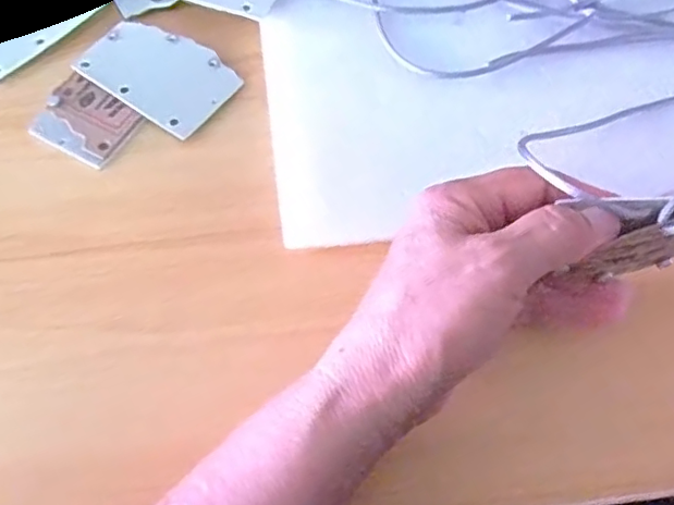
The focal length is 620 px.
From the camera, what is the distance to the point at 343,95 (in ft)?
1.074

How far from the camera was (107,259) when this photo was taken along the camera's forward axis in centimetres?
31.3

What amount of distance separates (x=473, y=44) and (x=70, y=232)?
240mm

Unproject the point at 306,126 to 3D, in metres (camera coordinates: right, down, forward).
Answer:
(-0.016, -0.065, 0.318)

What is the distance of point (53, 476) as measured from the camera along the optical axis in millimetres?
275

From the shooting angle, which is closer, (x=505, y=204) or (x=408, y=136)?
(x=505, y=204)

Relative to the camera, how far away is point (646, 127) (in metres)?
0.311

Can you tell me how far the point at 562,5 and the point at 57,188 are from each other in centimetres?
29.7

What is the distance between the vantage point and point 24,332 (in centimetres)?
29.8

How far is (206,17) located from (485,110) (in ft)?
0.576

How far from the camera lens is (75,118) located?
1.124 feet

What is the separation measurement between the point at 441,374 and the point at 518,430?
86mm

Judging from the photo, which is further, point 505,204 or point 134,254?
point 134,254

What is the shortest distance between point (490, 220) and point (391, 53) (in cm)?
14.6

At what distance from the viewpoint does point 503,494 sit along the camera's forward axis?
0.855ft

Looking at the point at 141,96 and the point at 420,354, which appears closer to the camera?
the point at 420,354

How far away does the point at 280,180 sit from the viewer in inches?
12.13

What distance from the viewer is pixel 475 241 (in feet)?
0.701

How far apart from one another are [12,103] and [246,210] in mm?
158

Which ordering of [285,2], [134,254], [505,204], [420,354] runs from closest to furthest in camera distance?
[420,354]
[505,204]
[134,254]
[285,2]

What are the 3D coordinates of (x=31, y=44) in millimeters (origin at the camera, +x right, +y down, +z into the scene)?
(-182, -124, 366)

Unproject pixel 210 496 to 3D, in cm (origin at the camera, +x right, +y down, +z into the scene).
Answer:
(-4.2, 8.1, 20.5)

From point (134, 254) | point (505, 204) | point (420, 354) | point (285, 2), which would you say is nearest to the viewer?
point (420, 354)
